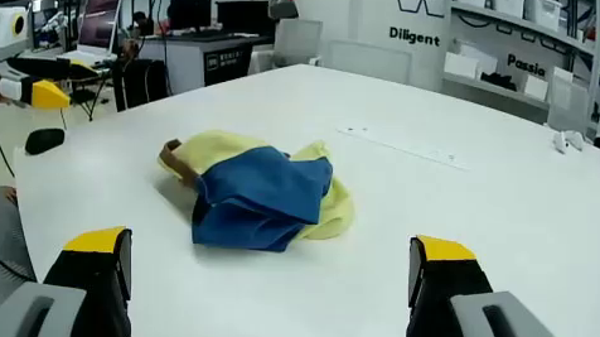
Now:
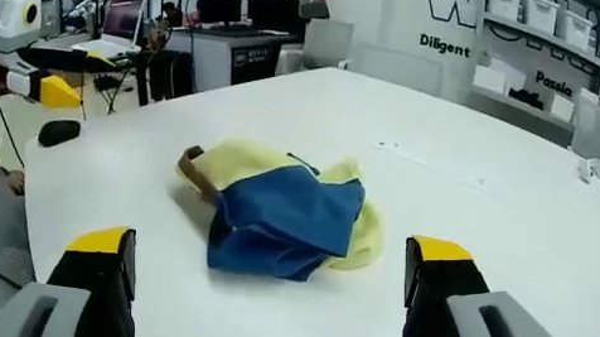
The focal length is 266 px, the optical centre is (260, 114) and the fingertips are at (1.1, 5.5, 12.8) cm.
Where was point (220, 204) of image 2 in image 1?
[201, 187]
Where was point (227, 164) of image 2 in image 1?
[204, 151]
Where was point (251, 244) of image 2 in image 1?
[230, 217]
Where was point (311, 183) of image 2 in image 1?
[281, 160]
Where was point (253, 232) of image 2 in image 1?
[231, 205]
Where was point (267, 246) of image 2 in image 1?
[245, 219]
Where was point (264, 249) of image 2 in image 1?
[242, 221]
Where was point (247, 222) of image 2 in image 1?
[225, 197]
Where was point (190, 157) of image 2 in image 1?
[171, 148]
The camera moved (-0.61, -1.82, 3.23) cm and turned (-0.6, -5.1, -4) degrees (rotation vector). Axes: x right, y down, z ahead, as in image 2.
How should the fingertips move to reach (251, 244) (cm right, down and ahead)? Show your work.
In image 1: (230, 217)
Lens distortion: too large to triangulate
Estimated depth ≈ 21.3 cm
Right of the camera ≈ -0.8 cm
Down from the camera ≈ 11.3 cm
Offset = (right, down, depth) − fingertips = (-0.8, 11.3, 21.3) − (1.1, 5.5, 12.8) = (-1.9, 5.8, 8.5) cm
Between the fingers? no
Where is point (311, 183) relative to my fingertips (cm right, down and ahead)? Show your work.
In image 1: (281, 160)
Lens distortion: too large to triangulate
Estimated depth ≈ 24.8 cm
Right of the camera ≈ 5.0 cm
Down from the camera ≈ 6.6 cm
Offset = (right, down, depth) − fingertips = (5.0, 6.6, 24.8) − (1.1, 5.5, 12.8) = (3.9, 1.1, 12.0) cm
Between the fingers? no
